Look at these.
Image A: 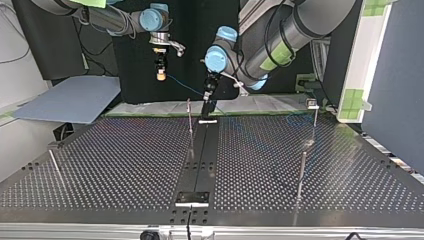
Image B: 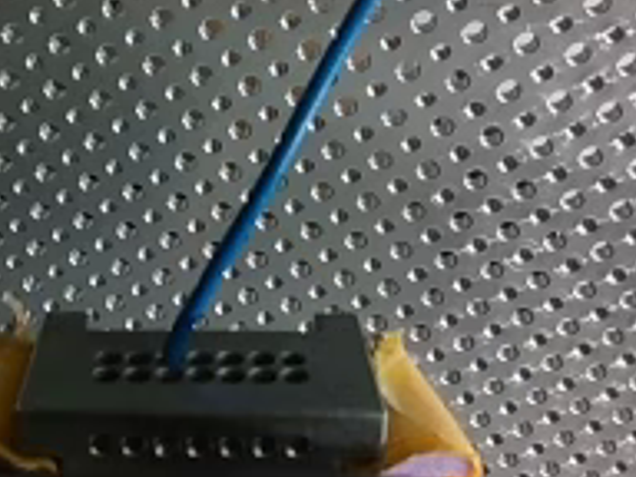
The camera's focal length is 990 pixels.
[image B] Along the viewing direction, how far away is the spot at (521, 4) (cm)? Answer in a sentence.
Measured from the camera, the spot at (521, 4) is 39 centimetres away.
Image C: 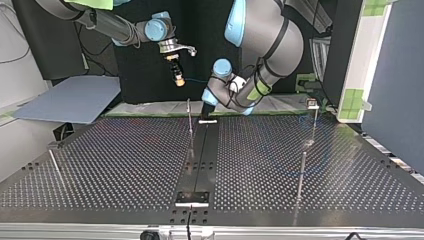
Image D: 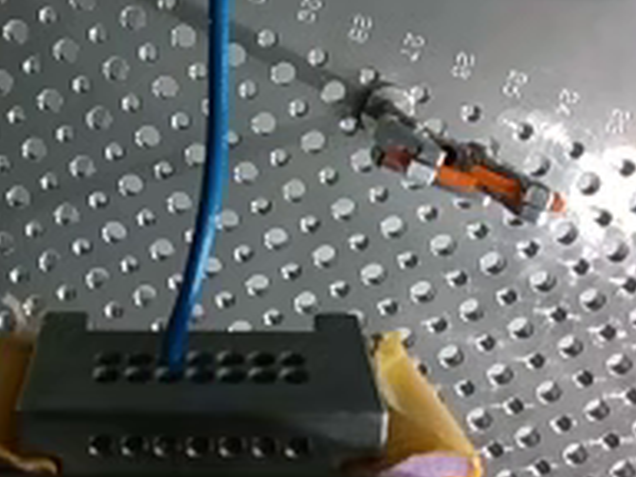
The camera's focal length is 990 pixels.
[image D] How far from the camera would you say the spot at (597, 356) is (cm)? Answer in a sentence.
The camera is separated from the spot at (597, 356) by 40 centimetres.
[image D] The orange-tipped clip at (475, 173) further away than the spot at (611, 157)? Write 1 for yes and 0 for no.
0
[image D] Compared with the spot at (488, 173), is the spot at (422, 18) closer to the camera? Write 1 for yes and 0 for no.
0
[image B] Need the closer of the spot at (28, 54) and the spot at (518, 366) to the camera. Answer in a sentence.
Checking the spot at (28, 54) against the spot at (518, 366), the one with less depth is the spot at (28, 54).
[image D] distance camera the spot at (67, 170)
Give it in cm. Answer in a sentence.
The range from the camera to the spot at (67, 170) is 37 centimetres.
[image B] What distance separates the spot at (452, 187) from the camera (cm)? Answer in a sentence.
From where the picture was taken, the spot at (452, 187) is about 43 centimetres away.
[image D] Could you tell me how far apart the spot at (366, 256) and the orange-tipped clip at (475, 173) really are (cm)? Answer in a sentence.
The straight-line distance between the spot at (366, 256) and the orange-tipped clip at (475, 173) is 17 centimetres.
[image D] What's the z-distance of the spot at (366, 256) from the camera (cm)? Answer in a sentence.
From the lens, the spot at (366, 256) is about 39 centimetres away.
